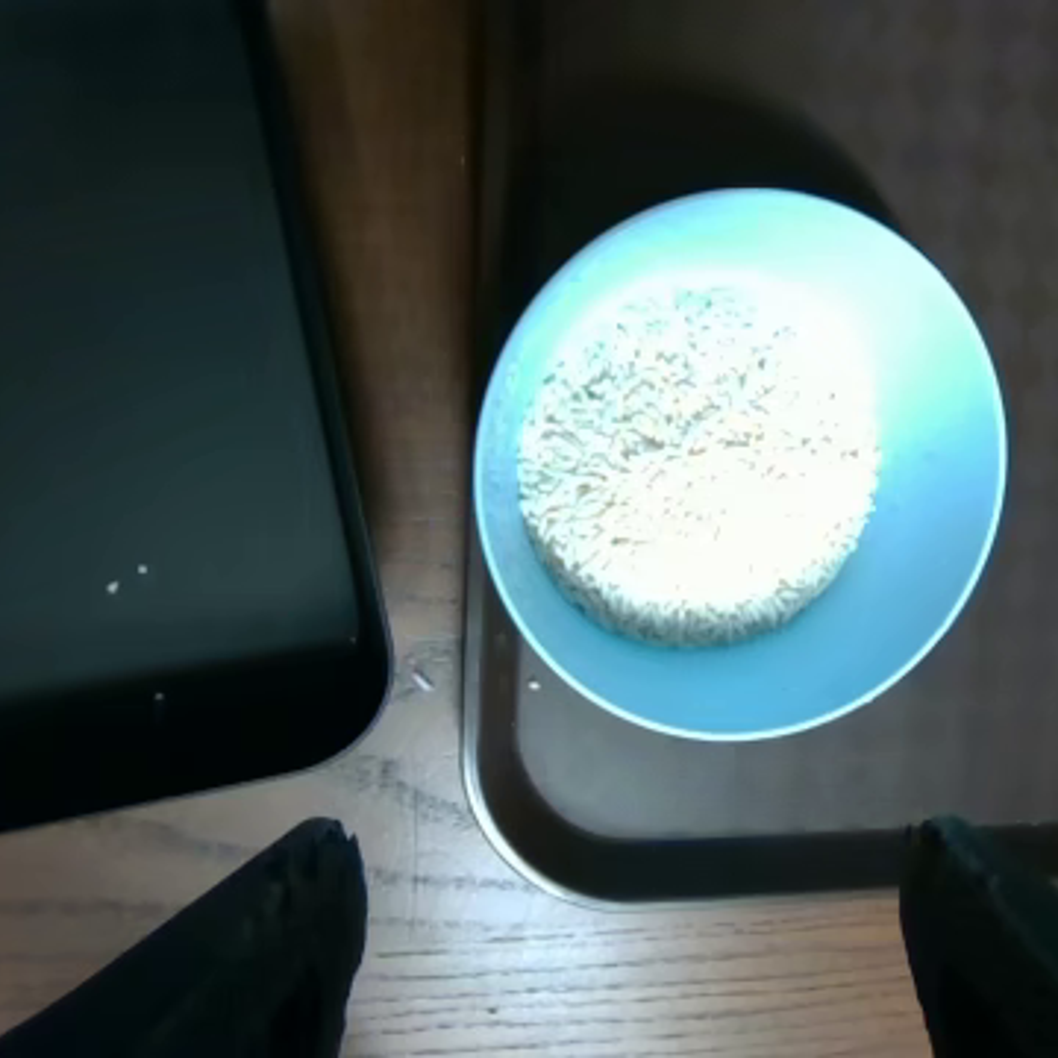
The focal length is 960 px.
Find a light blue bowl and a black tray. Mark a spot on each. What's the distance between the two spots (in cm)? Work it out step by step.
Light blue bowl: pixel (756, 689), depth ~ 23.6 cm
Black tray: pixel (33, 603), depth ~ 23.0 cm
Difference in the image plane ~ 17.7 cm
Depth difference = 23.6 - 23.0 = 0.6 cm
Total distance = sqrt(difference in the image plane**2 + depth difference**2) = sqrt(17.7**2 + 0.6**2) = 17.7 cm
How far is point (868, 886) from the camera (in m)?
0.28
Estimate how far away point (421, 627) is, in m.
0.25
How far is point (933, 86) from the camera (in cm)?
25.0
